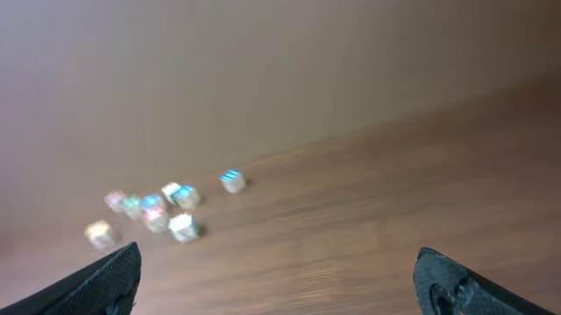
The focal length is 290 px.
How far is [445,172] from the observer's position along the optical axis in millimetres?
395

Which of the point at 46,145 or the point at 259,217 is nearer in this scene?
the point at 259,217

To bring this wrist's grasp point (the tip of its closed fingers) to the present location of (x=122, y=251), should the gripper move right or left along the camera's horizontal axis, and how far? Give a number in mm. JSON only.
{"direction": "left", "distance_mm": 47}

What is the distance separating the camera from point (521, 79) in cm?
56.2

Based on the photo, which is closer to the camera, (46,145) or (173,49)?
(173,49)

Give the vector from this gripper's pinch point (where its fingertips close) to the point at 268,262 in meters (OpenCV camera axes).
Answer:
(-0.011, 0.097, 0.260)

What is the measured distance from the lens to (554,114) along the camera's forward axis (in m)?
0.435

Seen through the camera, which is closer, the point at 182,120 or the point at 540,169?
the point at 540,169

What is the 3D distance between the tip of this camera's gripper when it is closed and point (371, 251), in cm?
25.8

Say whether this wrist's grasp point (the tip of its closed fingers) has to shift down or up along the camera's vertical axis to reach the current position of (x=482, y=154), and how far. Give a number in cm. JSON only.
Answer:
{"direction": "up", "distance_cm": 3.8}

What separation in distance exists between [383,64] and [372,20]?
0.085 metres

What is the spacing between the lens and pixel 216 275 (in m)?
0.363

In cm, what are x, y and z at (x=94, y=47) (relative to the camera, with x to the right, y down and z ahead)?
(-36.0, -21.4, 55.3)

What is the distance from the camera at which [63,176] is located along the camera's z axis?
27.15 inches

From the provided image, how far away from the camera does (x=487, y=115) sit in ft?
1.620

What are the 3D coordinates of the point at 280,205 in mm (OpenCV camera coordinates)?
(3, 78, 457)

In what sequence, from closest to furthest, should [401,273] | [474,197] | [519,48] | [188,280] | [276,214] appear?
1. [401,273]
2. [474,197]
3. [188,280]
4. [276,214]
5. [519,48]

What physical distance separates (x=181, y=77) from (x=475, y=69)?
0.586 metres

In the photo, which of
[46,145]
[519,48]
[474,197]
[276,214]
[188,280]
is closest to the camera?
[474,197]

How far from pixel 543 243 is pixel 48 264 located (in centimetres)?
74.3

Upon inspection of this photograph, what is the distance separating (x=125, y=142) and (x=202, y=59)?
0.268 metres

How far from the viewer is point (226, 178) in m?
0.539

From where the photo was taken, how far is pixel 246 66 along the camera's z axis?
0.564 meters

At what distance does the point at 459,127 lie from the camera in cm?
48.8

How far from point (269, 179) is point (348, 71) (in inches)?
10.48

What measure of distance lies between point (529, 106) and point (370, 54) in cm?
28.1

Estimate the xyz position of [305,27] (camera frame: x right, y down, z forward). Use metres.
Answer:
(0.052, -0.242, 0.531)
